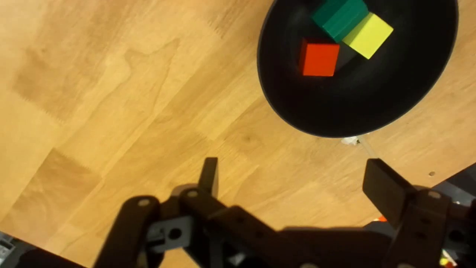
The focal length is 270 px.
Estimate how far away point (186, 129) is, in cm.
35.8
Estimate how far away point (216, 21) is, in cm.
28.7
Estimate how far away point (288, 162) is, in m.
0.388
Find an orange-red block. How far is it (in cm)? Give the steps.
Pixel: (319, 59)
Endpoints: (303, 59), (336, 60)
Apparent size = sqrt((336 - 303)**2 + (60 - 59)**2) = 33 px
Physical size ~ 3.5 cm
Distance = focal length * physical size / apparent size = 270 * 3.5 / 33 = 28.6 cm
